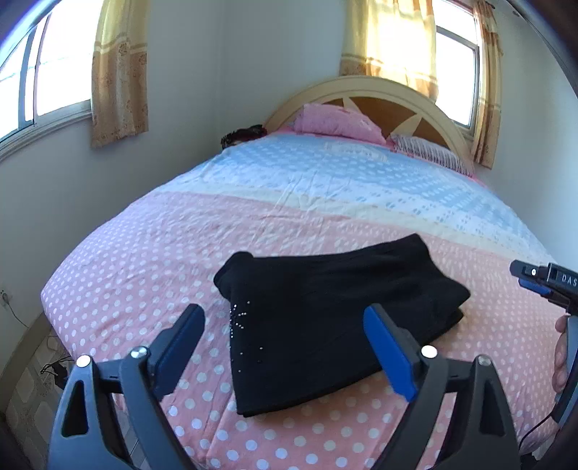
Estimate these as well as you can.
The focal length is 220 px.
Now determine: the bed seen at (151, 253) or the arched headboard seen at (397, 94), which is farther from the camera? arched headboard
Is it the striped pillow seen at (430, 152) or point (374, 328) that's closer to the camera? point (374, 328)
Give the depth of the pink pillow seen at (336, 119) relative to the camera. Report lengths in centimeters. 121.7
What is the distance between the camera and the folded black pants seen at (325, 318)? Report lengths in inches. 8.0
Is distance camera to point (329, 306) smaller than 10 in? yes
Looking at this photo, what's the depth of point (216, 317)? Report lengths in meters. 0.226
